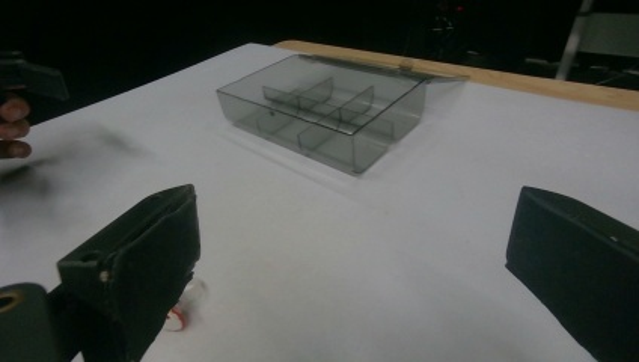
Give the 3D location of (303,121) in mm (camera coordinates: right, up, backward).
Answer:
(-13, 50, -279)

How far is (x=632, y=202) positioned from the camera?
22.3cm

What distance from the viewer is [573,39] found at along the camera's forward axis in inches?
49.78

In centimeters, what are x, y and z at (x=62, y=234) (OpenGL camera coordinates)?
(-20.8, -4.4, -26.4)

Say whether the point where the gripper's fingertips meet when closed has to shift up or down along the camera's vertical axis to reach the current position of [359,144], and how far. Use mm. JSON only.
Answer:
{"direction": "up", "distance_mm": 36}

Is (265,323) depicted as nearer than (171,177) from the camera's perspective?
Yes

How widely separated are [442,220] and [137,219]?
0.675 ft

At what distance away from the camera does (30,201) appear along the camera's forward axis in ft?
0.998

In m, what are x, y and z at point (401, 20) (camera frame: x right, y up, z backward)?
(0.359, 0.696, -1.416)

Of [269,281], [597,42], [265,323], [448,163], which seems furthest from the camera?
[597,42]

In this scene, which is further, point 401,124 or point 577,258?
point 401,124

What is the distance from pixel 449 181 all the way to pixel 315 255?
12.5 centimetres

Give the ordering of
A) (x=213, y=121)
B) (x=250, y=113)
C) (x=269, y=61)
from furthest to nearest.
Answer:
1. (x=269, y=61)
2. (x=213, y=121)
3. (x=250, y=113)

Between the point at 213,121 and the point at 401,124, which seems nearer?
the point at 401,124

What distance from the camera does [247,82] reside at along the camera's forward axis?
0.374 meters

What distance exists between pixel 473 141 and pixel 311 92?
0.180 meters

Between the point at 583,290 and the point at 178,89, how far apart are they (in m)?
0.522

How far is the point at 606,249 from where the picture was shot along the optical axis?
0.063 meters

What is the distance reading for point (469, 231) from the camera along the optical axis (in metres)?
0.220

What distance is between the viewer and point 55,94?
29.6 cm

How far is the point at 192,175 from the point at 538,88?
0.415 m

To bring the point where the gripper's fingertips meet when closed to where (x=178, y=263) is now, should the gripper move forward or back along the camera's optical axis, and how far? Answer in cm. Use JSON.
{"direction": "back", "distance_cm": 3.8}

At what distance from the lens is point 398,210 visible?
24.4cm

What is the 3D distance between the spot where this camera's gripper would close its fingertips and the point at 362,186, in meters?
0.160

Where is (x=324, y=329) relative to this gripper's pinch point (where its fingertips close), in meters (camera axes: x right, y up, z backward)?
(-0.006, -0.075, -0.067)

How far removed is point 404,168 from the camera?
0.281m

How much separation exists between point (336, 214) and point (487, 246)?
0.103 meters
